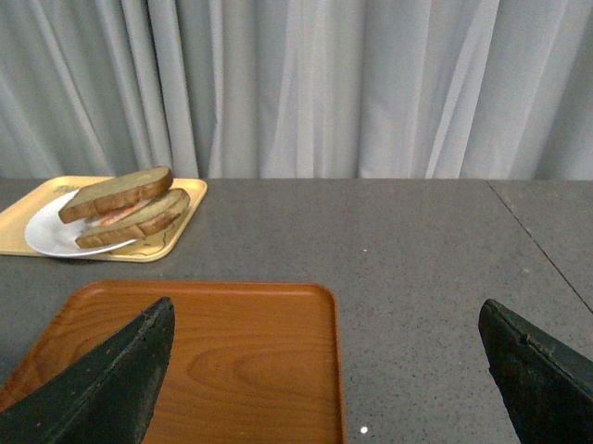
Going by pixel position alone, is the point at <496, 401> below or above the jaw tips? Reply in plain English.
In the camera image, the point at <496, 401> is below the jaw tips.
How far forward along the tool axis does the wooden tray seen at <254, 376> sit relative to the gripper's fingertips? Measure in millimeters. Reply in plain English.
Close to 153 mm.
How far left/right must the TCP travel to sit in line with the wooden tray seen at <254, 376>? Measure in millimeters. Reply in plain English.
Approximately 48 mm left.
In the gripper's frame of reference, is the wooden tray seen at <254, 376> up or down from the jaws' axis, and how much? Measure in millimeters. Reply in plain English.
Go 227 mm down.
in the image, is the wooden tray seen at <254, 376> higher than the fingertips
No.
